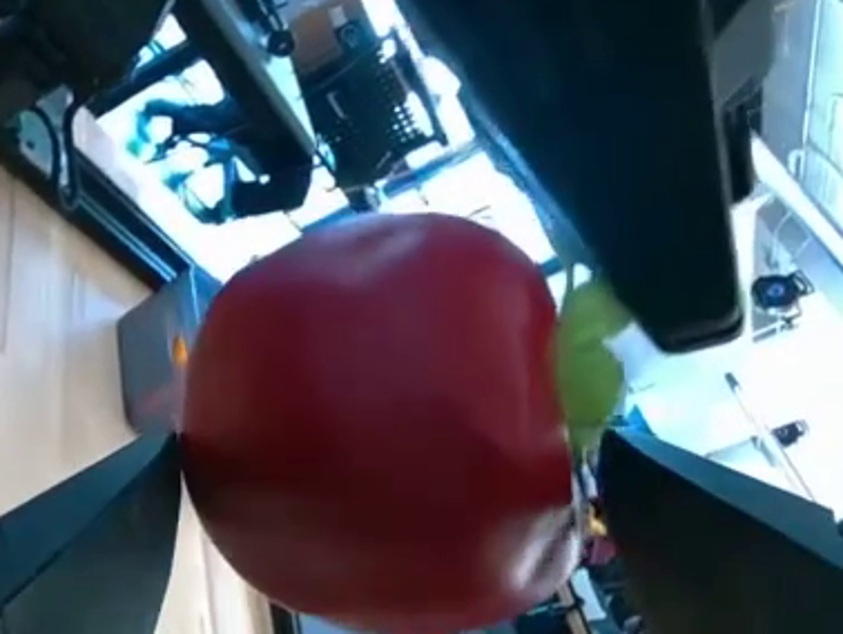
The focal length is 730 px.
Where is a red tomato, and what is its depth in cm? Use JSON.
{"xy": [378, 447], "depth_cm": 9.4}
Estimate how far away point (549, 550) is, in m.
0.099
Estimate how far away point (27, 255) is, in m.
0.536
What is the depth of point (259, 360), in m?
0.099
